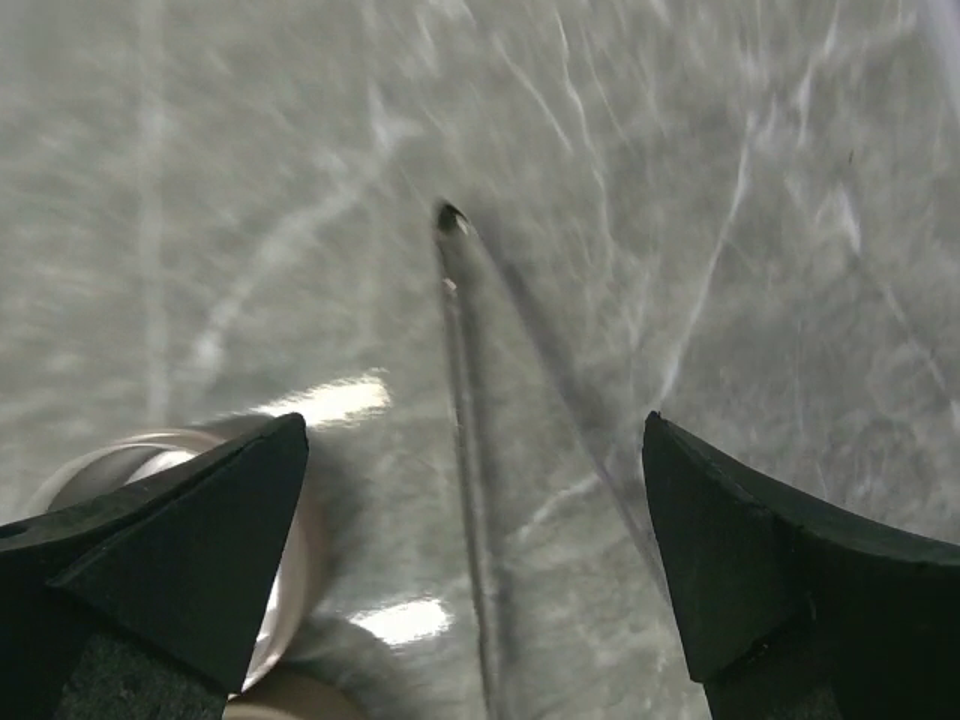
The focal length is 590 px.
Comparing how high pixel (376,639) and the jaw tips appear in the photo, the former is lower.
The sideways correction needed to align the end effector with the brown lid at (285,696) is 8.2 cm left.
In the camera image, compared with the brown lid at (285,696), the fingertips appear higher.
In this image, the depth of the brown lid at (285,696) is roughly 24.9 cm.
